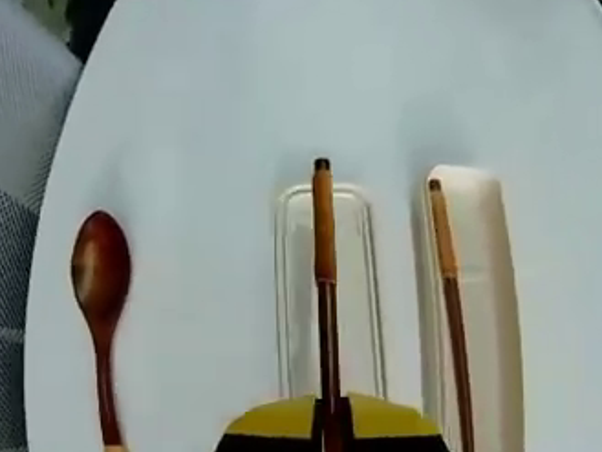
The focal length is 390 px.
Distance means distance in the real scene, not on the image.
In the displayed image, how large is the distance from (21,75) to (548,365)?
41.3 cm

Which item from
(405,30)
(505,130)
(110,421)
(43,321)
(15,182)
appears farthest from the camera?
(405,30)

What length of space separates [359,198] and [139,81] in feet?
0.602

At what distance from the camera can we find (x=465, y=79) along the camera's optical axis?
274 mm

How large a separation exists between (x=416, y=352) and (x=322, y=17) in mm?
263

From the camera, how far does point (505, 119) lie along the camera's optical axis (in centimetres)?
26.4

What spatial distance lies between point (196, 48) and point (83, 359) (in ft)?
0.767

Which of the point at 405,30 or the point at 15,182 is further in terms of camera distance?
the point at 405,30

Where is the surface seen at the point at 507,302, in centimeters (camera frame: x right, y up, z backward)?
(11.7, -4.4, -19.5)

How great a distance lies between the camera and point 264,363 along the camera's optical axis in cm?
19.8

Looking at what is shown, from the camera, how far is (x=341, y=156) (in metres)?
0.243

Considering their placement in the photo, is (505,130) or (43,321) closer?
(43,321)

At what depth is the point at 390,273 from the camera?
8.57 inches

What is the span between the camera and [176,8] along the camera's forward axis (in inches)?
11.41

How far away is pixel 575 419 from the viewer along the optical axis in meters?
0.187

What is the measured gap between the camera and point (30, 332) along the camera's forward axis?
193 millimetres

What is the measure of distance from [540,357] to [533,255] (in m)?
0.069

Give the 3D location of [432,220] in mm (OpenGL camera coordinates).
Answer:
(78, 3, -220)

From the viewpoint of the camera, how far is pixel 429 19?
0.978 ft

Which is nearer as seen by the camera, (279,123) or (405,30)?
(279,123)

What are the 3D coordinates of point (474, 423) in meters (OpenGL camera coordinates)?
(0.097, -0.112, -0.183)

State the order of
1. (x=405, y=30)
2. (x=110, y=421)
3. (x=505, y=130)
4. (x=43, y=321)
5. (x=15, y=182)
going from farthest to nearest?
(x=405, y=30) > (x=505, y=130) > (x=15, y=182) > (x=43, y=321) > (x=110, y=421)

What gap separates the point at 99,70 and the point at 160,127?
0.294ft
